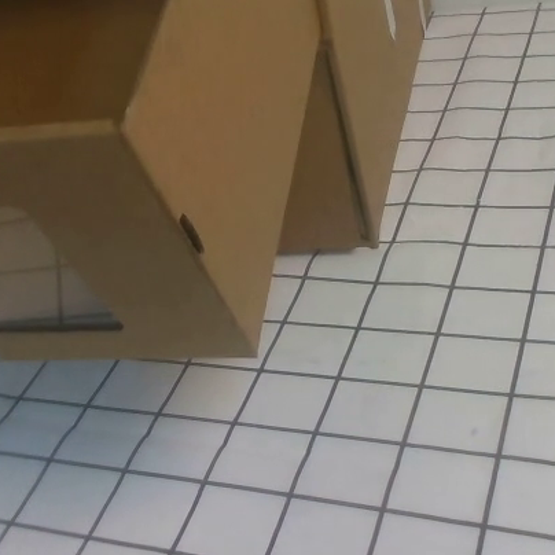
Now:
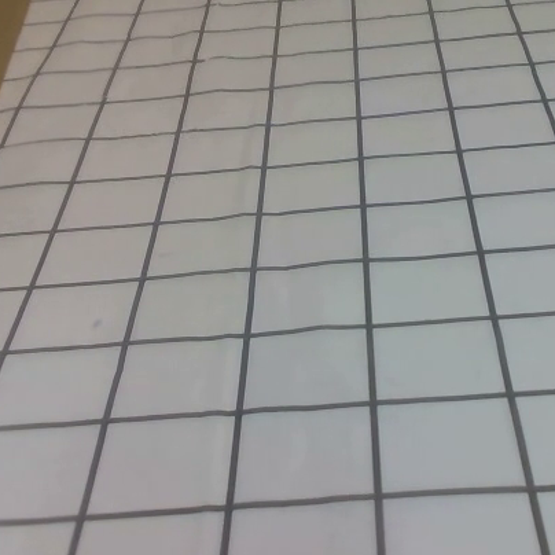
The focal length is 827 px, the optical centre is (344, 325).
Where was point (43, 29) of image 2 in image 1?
[424, 118]
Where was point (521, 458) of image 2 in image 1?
out of view
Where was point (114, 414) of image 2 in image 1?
[490, 521]
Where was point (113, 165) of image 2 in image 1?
[485, 274]
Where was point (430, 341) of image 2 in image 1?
out of view
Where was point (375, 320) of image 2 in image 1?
out of view
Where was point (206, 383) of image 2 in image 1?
out of view
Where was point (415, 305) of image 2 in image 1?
out of view
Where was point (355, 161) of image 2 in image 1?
out of view
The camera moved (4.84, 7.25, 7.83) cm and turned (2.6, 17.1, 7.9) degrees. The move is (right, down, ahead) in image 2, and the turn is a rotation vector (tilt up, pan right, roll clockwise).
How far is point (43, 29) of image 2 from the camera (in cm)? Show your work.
Same point in image 1: (424, 118)
Lens distortion: small
Without the rotation = (424, 118) rotated by (-2.6, -17.1, -7.9) degrees = (149, 162)
Disparity in y = 162 - 29 = 133 px
Pixels from centre = 162 - 325 = -163 px
Depth = (focal length * move down - pixels from centre * move ahead) / disparity = (827 * 7.25 - (-163) * 7.83) / 133 = (5995.75 - (-1276.29)) / 133 = 7272.04 / 133 = 54.7 cm
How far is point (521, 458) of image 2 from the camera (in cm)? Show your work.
Same point in image 1: out of view, so can't triangulate
Depth by eye ≈ 26.8 cm
